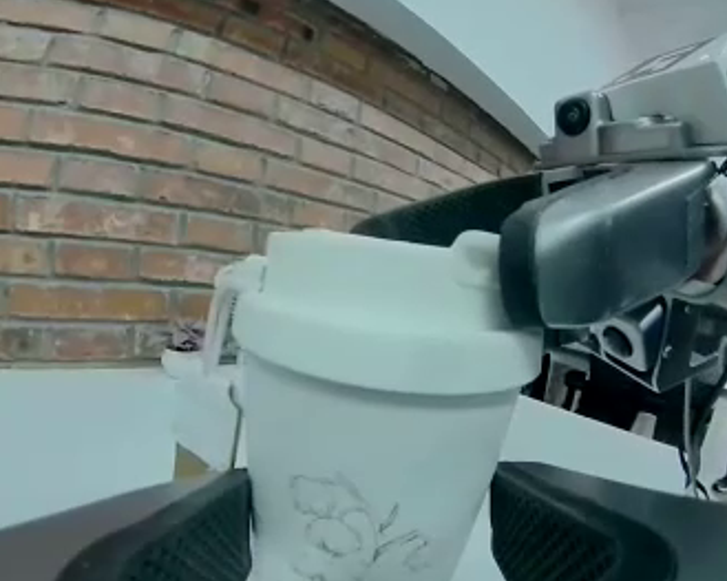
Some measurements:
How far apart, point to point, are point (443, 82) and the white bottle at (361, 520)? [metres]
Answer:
0.93
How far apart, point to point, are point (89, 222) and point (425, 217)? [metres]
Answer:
0.47
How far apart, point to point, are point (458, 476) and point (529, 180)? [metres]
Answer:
0.14
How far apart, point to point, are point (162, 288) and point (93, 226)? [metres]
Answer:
0.13
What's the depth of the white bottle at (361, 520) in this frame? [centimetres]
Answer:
6
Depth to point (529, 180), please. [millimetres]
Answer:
145
